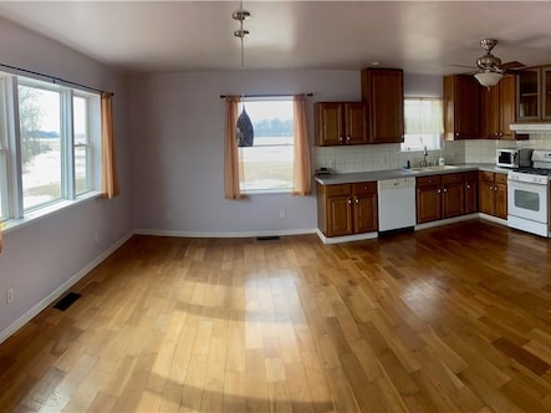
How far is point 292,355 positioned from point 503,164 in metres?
4.87

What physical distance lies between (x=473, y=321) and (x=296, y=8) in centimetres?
269

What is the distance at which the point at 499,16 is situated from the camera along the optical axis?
10.3 ft

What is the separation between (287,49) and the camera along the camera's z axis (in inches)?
172

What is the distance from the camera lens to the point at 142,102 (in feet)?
19.6

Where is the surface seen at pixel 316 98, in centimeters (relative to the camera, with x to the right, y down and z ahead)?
(59, -153, 589)

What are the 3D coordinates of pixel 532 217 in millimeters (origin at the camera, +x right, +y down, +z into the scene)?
(3443, 142, 5355)

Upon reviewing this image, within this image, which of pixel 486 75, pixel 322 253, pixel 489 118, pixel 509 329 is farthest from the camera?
pixel 489 118

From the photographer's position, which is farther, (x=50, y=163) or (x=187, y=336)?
(x=50, y=163)

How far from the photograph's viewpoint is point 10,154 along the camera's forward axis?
3398mm

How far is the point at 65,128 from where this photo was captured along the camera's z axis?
4547mm

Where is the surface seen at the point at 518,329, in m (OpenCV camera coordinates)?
(1.78, 0.90, 2.95)

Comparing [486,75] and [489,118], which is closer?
[486,75]

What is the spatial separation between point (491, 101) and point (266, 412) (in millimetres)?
6019

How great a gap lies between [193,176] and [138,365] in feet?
11.8

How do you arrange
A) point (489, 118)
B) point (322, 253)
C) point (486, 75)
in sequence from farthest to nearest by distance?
1. point (489, 118)
2. point (322, 253)
3. point (486, 75)

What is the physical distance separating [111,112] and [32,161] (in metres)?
1.51

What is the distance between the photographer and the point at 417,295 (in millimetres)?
3668

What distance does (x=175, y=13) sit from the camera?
3.10 meters

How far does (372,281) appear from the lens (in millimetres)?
4082

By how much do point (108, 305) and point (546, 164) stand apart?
5894 mm

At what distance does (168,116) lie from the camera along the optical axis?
5948 mm

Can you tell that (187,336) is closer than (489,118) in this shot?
Yes
